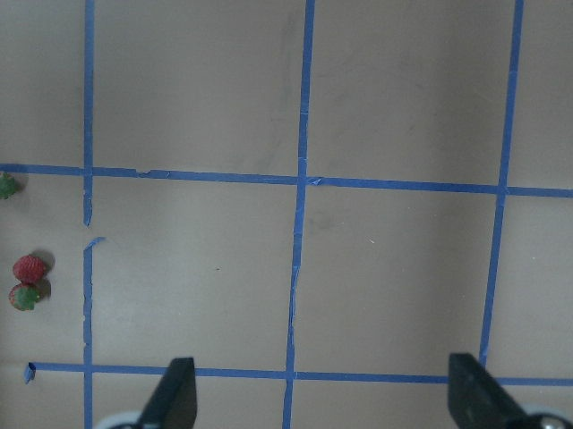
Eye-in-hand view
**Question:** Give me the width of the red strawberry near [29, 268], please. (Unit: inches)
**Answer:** 1.2 in

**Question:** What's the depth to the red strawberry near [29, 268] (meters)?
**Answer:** 0.463 m

